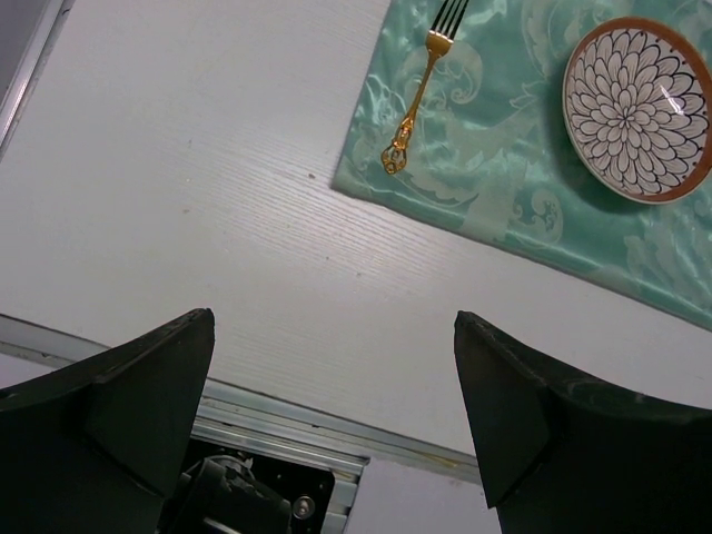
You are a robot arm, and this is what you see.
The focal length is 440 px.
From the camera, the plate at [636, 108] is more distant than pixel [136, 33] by 9.9 centimeters.
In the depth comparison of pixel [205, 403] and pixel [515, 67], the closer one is pixel [205, 403].
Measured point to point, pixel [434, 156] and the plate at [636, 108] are 26.0 centimeters apart.
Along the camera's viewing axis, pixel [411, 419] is 42.9 centimeters out.
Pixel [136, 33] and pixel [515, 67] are 38.3 centimeters apart.
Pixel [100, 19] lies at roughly 39.1 centimeters from the camera.
